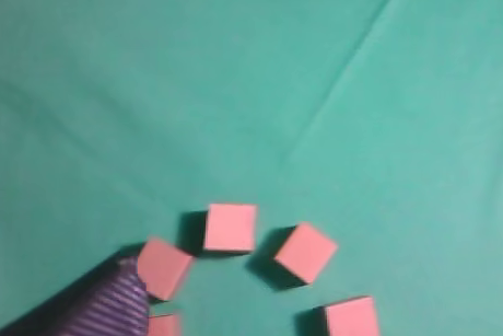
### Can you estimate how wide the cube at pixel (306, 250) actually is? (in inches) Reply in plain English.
Somewhere near 1.1 inches.

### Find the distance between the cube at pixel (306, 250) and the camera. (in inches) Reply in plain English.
Estimated at 13.7 inches.

